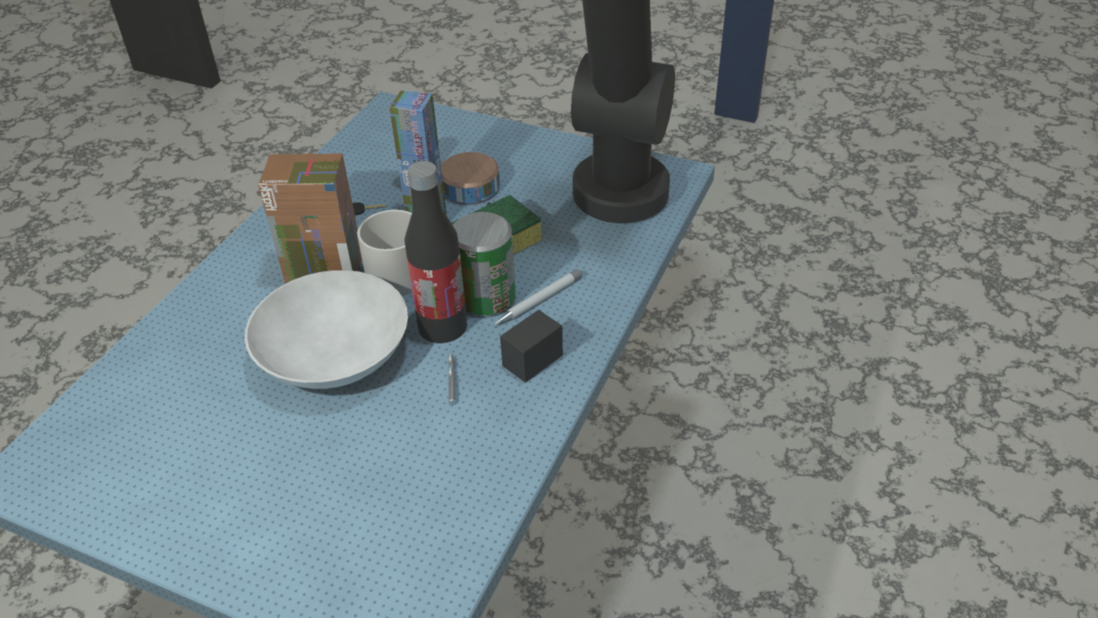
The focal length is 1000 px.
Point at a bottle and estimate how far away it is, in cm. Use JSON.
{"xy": [434, 260], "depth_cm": 110.4}
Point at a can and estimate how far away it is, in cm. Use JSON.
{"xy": [470, 177], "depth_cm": 137.8}
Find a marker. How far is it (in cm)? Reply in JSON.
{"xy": [540, 296], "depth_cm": 123.2}
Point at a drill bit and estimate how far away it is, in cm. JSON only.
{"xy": [452, 381], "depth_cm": 113.5}
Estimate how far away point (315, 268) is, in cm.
124.6
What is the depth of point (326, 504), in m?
1.024
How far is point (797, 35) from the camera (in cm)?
303.2
